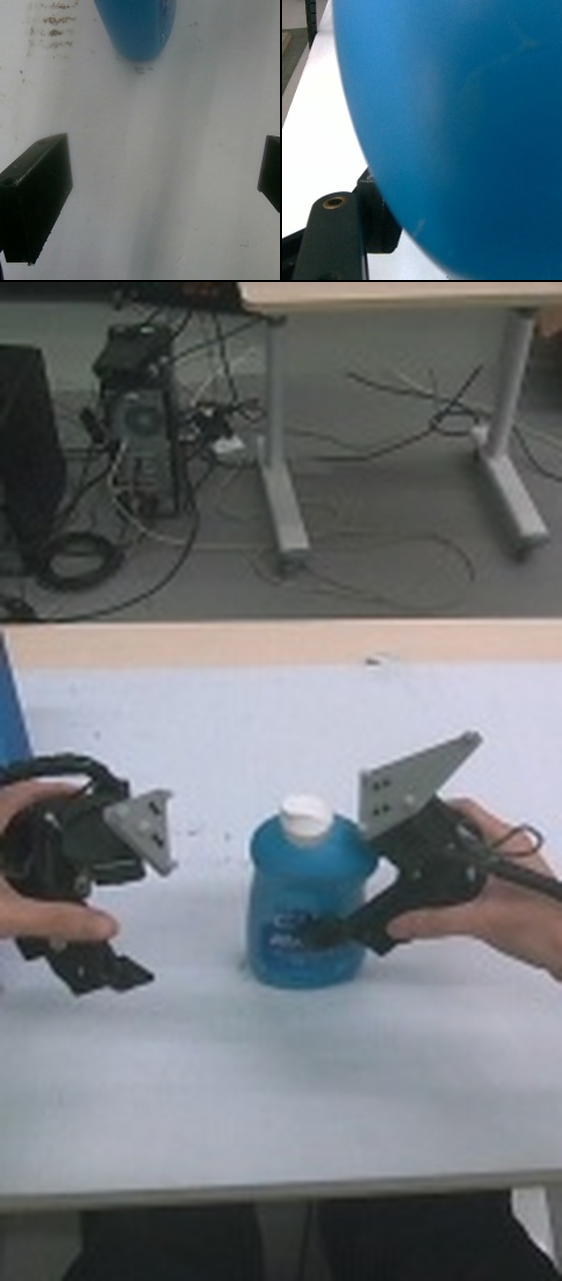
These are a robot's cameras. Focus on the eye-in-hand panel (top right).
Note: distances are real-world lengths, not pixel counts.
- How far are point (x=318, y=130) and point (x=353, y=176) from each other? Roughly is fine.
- ~7 cm.
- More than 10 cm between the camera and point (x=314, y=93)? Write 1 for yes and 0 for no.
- 1
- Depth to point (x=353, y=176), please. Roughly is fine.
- ~21 cm.
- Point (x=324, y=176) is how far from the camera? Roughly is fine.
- ~21 cm.
